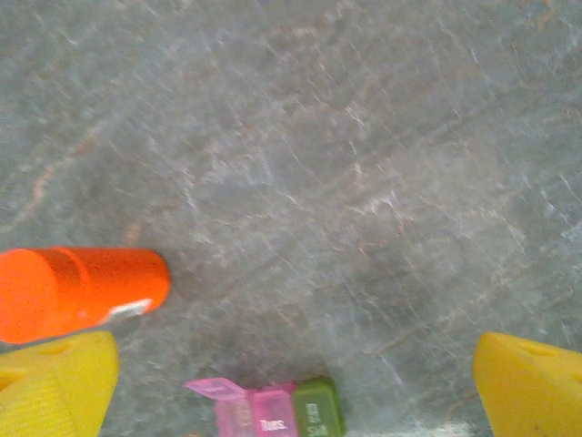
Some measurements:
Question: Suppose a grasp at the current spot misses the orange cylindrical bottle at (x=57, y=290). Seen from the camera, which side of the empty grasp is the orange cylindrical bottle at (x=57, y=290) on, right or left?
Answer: left

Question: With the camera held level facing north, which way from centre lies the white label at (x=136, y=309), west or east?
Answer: west

